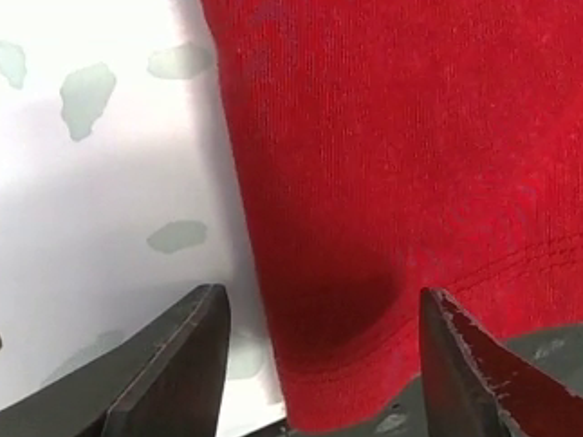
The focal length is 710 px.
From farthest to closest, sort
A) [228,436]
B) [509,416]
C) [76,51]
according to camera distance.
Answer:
[228,436] > [76,51] > [509,416]

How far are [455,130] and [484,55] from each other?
0.056 ft

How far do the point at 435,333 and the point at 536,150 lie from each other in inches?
2.51

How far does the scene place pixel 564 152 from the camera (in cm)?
16.3

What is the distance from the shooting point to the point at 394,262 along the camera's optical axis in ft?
0.516

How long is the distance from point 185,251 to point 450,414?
0.215 feet

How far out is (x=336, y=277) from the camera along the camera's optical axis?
153 millimetres

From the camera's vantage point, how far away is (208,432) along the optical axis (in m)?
0.131

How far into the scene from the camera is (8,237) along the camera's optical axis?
13.0 cm

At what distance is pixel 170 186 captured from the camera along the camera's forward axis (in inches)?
5.40

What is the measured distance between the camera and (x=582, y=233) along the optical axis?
0.563ft

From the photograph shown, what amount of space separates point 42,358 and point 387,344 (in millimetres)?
74

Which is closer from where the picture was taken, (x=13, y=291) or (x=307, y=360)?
(x=13, y=291)

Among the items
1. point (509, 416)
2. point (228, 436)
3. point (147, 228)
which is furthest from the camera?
point (228, 436)

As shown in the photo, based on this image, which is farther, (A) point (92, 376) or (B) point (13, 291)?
(B) point (13, 291)

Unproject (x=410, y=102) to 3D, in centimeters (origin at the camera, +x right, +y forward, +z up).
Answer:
(2.4, 14.1, 2.4)

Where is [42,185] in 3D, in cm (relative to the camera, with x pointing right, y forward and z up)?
(-4.3, 12.8, 0.6)

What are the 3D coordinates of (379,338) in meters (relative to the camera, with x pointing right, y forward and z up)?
(0.021, 0.163, -0.028)

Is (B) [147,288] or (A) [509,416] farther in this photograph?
(B) [147,288]

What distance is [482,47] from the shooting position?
0.142 metres

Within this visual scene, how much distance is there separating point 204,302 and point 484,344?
53 mm

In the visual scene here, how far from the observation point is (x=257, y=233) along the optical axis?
14.4 cm

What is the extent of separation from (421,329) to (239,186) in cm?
4.7
